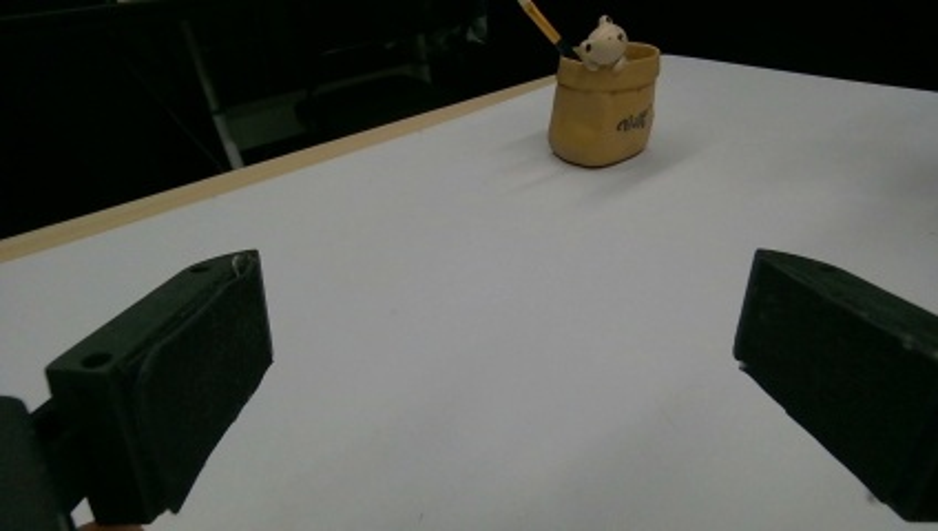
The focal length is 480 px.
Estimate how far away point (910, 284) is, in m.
0.245
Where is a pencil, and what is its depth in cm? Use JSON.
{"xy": [551, 38], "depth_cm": 35.8}
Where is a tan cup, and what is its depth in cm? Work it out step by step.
Position in the image: (605, 98)
Opposite edges: (554, 98), (653, 109)
Apparent span = √((653 − 554)² + (109 − 98)²) = 100 px
True span ≈ 7.7 cm
Depth = focal length × true span ÷ apparent span = 480 × 7.7 ÷ 100 = 37.0 cm
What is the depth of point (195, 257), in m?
0.320
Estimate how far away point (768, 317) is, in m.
0.087
